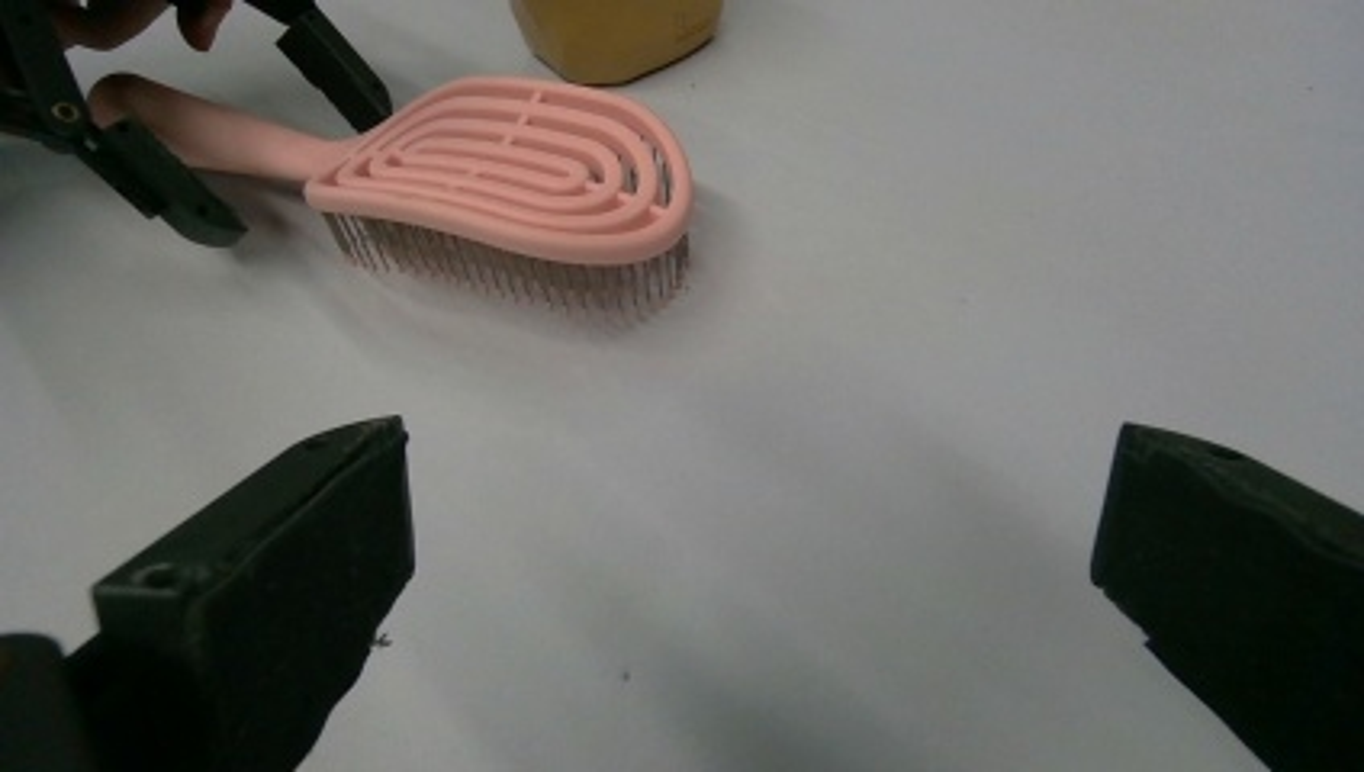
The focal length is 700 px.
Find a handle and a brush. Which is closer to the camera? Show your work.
Handle: pixel (223, 139), depth ≈ 23.1 cm
Brush: pixel (509, 191), depth ≈ 18.7 cm
Comparison: 18.7 < 23.1
Answer: brush
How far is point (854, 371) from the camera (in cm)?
18.2
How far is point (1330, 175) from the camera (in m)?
0.208
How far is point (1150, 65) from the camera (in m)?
0.253
